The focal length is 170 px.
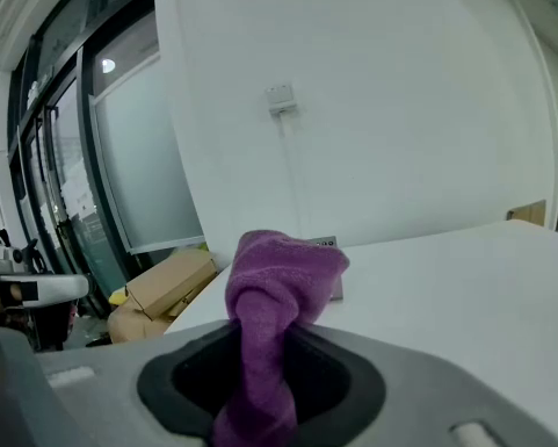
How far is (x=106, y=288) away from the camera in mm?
1180

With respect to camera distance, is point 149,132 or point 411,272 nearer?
point 411,272

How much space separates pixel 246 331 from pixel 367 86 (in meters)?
0.71

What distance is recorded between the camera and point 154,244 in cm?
107.5

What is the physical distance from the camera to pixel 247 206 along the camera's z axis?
1.968ft

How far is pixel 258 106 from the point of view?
516 mm

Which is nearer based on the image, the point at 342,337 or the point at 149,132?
the point at 342,337

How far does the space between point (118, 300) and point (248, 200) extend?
2.953 ft

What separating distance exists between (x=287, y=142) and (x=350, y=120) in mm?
218

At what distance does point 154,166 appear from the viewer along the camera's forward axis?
92.3cm

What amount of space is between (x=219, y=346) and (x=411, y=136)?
0.74 m

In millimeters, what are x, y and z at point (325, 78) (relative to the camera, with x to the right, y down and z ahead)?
(158, -465, 479)

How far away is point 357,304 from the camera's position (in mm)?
306

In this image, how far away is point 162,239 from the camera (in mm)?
1068

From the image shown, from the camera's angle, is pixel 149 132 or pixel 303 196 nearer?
pixel 303 196

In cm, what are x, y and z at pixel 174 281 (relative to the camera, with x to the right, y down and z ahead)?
(-30.6, 16.9, 44.5)

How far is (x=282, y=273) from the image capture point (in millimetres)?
99

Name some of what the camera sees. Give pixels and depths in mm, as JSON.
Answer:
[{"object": "cloth", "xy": [273, 325], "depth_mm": 90}]
